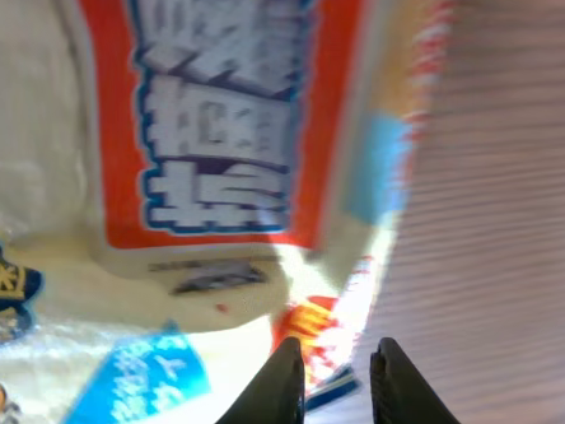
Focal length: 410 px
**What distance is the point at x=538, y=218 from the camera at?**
0.136 m.

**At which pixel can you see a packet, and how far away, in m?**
x=178, y=139, 0.117 m

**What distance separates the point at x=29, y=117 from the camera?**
0.112 m.

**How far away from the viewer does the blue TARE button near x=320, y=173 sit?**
Not in the image.

